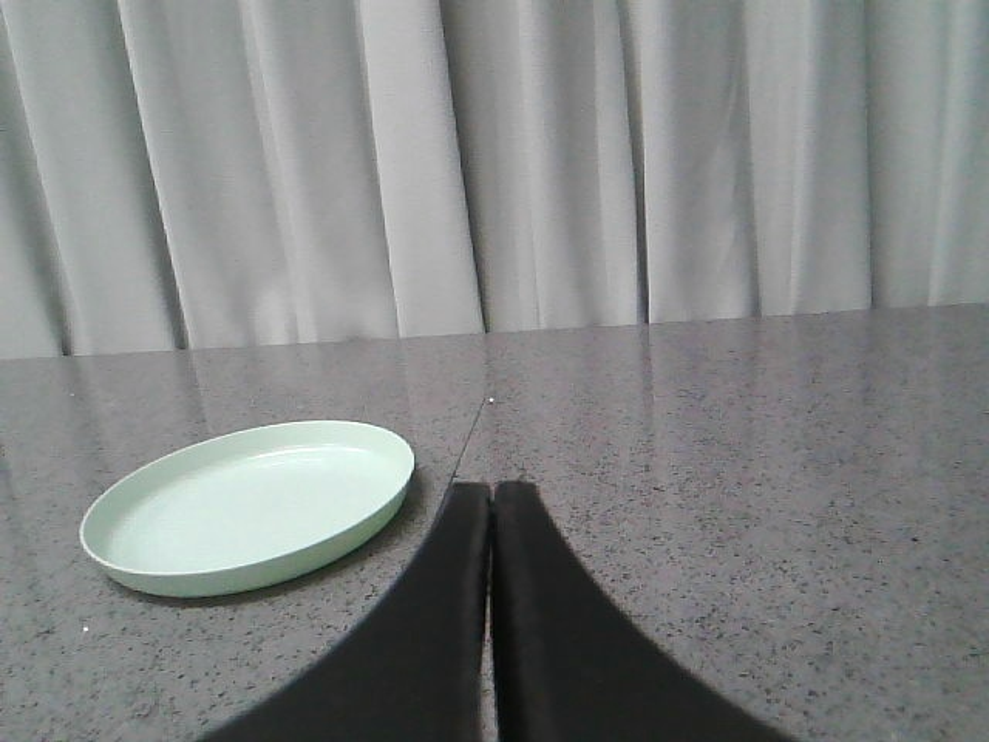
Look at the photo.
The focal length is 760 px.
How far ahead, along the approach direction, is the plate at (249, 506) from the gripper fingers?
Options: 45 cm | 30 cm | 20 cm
30 cm
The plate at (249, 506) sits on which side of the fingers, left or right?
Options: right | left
left
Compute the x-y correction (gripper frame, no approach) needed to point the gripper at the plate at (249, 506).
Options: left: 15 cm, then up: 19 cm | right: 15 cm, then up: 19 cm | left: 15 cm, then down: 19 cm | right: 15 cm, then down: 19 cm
left: 15 cm, then down: 19 cm
